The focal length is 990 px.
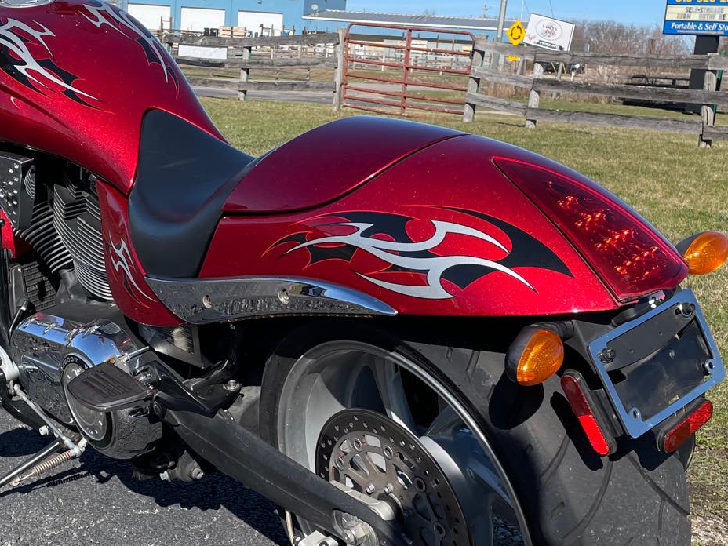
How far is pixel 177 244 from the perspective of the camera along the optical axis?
7.92ft

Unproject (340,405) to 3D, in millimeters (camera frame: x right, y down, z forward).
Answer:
(-64, 341, 2548)

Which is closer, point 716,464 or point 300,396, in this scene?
point 300,396

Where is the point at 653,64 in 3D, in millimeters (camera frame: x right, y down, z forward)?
(5304, -3856, 18986)

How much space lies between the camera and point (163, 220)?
250 cm

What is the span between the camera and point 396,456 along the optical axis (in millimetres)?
2274

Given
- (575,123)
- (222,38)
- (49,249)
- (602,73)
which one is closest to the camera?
(49,249)

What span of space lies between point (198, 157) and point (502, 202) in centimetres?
106

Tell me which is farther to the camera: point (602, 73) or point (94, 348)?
point (602, 73)

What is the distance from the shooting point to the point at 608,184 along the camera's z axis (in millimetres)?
10353

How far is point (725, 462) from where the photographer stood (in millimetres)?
3660

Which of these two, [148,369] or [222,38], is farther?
[222,38]

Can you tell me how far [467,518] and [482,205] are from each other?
72 centimetres

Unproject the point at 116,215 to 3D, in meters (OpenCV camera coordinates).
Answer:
(-0.68, -0.16, 2.69)

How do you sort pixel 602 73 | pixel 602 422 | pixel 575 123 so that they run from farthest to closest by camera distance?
pixel 602 73 → pixel 575 123 → pixel 602 422

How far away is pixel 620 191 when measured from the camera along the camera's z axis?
998cm

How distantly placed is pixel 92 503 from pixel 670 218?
20.9 ft

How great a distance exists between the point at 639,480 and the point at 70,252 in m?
1.90

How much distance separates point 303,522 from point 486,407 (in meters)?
0.85

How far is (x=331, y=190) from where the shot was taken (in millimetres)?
2135

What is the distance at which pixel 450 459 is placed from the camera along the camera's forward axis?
2.24m

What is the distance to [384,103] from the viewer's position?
20.1m

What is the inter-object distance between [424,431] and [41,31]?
1.66 metres
